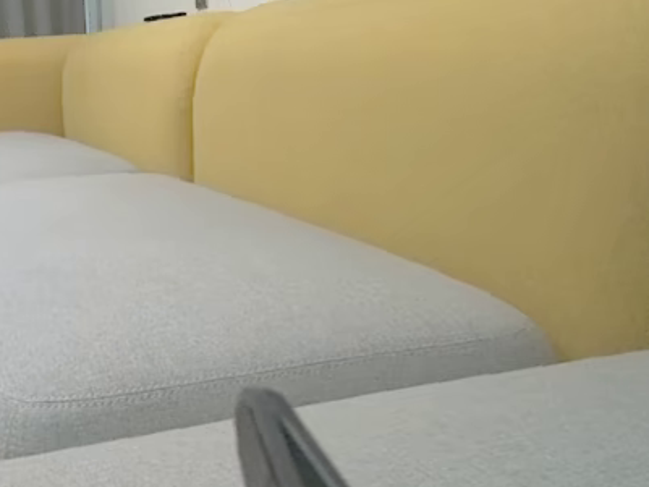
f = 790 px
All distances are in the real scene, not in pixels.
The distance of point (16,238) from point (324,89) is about five hundred eighteen millimetres.
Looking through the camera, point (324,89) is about one thousand two hundred sixty-five millimetres away.
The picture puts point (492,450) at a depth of four hundred forty-seven millimetres.
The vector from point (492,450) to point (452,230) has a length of five hundred eighty millimetres.
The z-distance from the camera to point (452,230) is one thousand twelve millimetres.
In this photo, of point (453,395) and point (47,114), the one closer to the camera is point (453,395).
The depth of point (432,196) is one thousand forty-four millimetres.
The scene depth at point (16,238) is nine hundred ninety-four millimetres.
